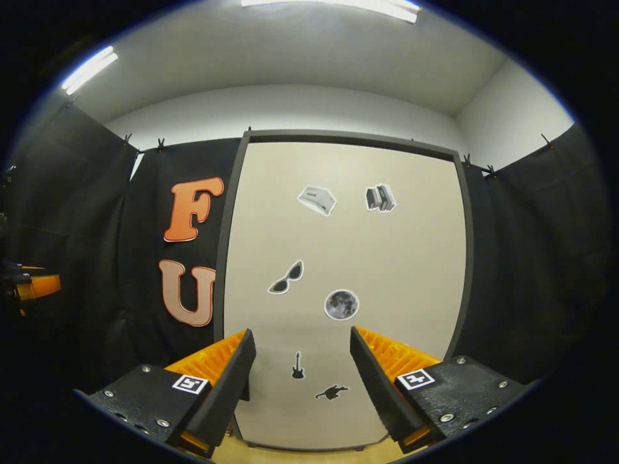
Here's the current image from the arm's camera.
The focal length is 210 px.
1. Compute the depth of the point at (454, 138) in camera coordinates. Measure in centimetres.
109.6 centimetres.
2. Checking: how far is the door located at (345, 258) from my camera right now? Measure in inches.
It's about 10.5 inches away.
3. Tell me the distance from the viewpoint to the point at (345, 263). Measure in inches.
Around 10.4 inches.
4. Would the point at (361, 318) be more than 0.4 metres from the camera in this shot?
No.
